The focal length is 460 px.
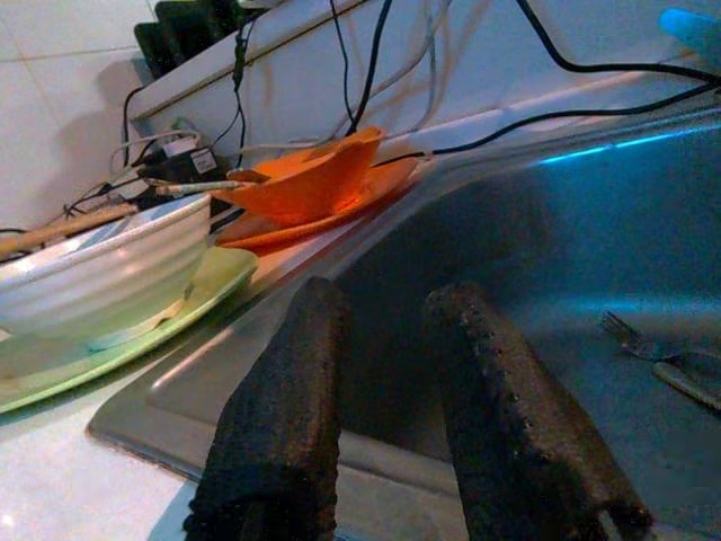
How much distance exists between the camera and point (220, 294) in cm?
27.2

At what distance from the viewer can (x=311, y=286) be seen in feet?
0.32

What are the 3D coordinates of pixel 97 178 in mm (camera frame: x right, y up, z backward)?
(-478, 156, -812)

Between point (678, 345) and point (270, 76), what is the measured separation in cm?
57.1

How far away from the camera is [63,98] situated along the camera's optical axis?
777 mm

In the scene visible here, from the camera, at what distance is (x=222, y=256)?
1.248 ft

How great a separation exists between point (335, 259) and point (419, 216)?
0.324 feet

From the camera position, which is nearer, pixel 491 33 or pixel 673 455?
pixel 673 455

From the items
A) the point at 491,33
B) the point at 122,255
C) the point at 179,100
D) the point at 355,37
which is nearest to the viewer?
the point at 122,255

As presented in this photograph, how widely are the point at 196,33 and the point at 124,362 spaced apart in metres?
0.69

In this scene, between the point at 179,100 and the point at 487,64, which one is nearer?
the point at 487,64

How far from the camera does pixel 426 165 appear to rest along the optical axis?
501 mm

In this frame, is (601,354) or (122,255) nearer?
(122,255)

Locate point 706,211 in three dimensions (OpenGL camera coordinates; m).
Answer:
(0.262, 0.040, -0.339)

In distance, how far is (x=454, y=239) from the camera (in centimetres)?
39.9

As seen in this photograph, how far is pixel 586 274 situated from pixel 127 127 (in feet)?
2.73

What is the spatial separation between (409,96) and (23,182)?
0.64 metres

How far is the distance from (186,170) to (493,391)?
725 millimetres

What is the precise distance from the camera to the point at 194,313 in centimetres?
25.3

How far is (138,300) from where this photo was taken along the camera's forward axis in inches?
10.04

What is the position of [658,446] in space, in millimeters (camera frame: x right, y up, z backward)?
(196, -120, -294)

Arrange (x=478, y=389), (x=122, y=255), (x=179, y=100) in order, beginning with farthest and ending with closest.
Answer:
(x=179, y=100) > (x=122, y=255) > (x=478, y=389)

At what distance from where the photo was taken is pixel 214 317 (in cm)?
28.4
